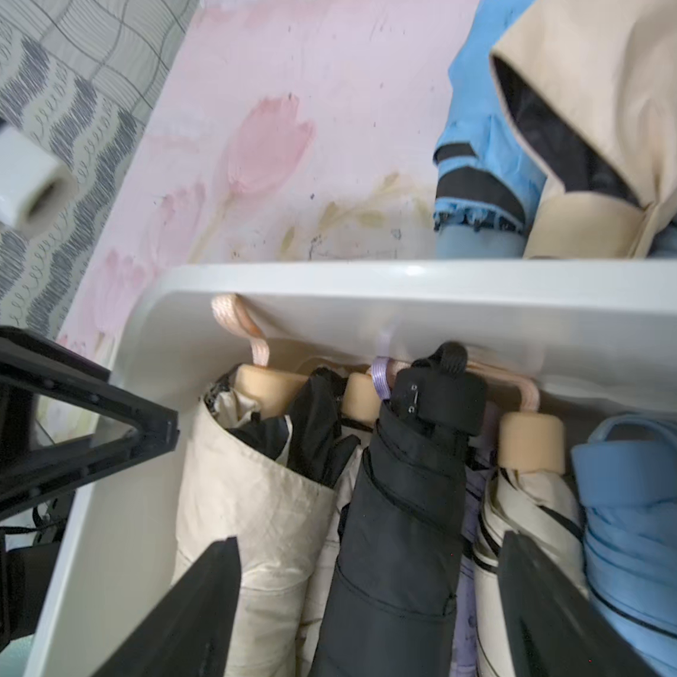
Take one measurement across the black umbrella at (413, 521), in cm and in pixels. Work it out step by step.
Physical size ~ 4.8 cm
Opposite edges: (347, 513), (460, 528)
Size in the image = sqrt((460 - 347)**2 + (528 - 513)**2) = 114 px
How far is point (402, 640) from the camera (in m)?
0.15
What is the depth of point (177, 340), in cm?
18.8
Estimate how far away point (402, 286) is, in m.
0.12
